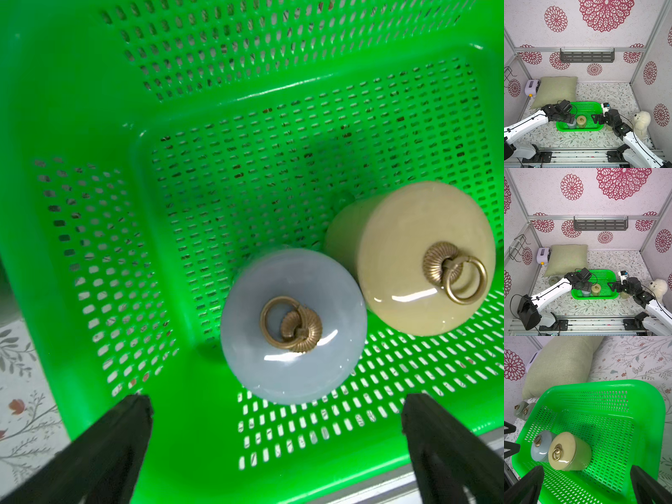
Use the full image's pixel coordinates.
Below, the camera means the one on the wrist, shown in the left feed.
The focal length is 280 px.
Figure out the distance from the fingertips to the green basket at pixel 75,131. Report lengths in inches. 6.9
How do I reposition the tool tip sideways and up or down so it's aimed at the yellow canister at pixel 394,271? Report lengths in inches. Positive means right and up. +2.2, +0.4
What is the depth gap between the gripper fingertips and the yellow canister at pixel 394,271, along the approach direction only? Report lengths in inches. 2.6
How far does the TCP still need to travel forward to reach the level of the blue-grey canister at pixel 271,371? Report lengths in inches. 1.5
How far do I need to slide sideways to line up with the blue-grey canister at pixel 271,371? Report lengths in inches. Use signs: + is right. -0.3
